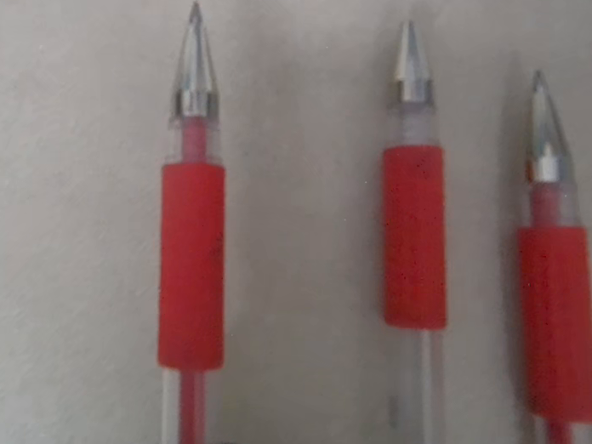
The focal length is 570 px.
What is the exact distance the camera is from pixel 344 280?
113 millimetres

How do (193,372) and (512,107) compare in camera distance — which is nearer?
(193,372)

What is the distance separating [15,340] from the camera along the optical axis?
0.357 ft

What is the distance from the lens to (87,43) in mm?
112

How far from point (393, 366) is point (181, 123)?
0.056m

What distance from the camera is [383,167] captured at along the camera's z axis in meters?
0.109

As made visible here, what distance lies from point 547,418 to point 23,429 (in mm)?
94

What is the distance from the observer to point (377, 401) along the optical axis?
112 mm

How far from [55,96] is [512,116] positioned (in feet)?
0.293

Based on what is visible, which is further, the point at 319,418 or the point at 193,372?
the point at 319,418

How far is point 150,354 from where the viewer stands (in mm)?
111

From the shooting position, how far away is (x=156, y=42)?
4.45 inches

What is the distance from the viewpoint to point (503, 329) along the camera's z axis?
11.4 centimetres

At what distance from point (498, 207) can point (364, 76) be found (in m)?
0.033

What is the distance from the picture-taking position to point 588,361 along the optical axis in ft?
0.357

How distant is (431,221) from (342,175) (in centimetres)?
1.8

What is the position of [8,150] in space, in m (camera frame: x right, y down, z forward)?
(-0.060, -0.014, 0.110)

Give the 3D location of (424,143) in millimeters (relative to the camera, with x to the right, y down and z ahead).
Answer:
(22, -14, 109)

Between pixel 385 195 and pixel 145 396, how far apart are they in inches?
2.26

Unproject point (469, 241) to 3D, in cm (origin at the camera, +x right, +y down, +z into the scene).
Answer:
(3.0, 0.3, 11.4)
